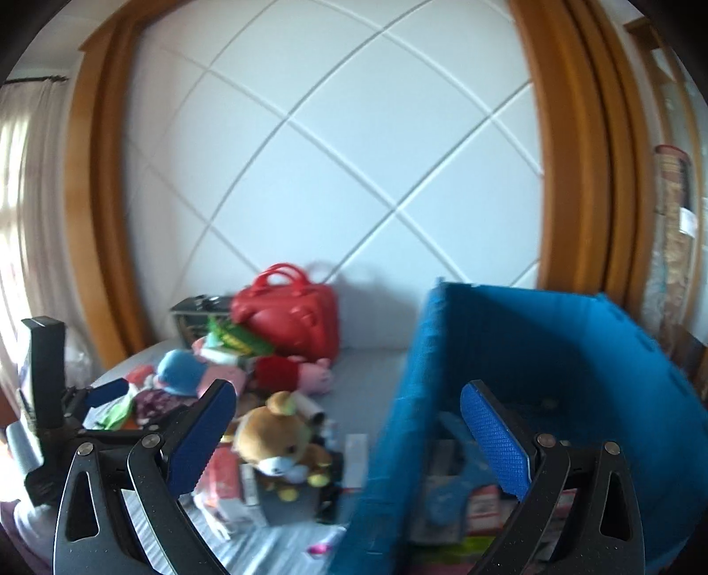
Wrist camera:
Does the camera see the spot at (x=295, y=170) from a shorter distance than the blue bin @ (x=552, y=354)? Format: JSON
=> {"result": false}
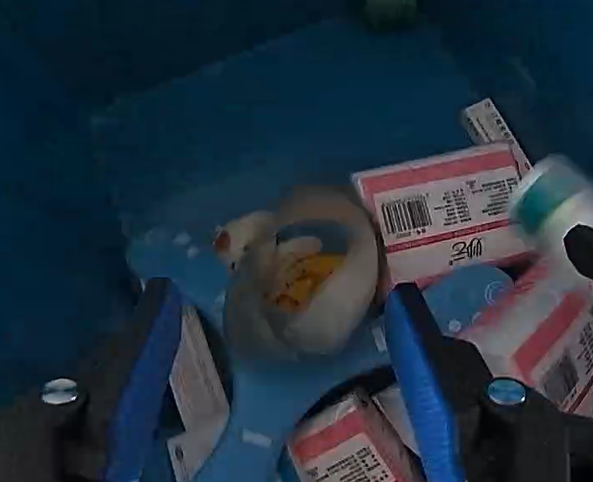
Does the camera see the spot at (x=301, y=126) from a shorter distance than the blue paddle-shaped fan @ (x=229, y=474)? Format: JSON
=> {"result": false}
